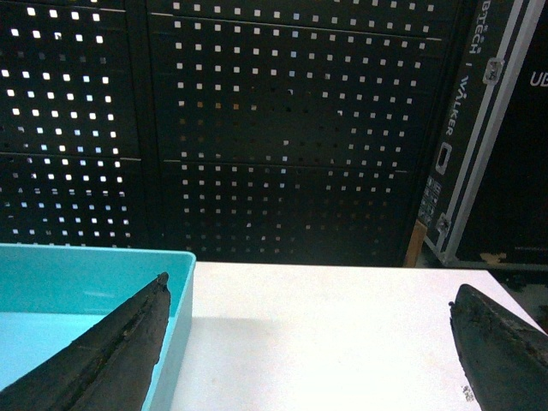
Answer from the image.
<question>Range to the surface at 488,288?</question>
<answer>Approximately 0.549 m</answer>
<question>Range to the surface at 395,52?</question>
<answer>Approximately 0.689 m</answer>
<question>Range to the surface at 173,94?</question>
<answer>Approximately 0.691 m</answer>
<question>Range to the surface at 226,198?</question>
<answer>Approximately 0.808 m</answer>
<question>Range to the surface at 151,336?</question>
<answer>Approximately 0.088 m</answer>
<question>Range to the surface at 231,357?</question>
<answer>Approximately 0.398 m</answer>
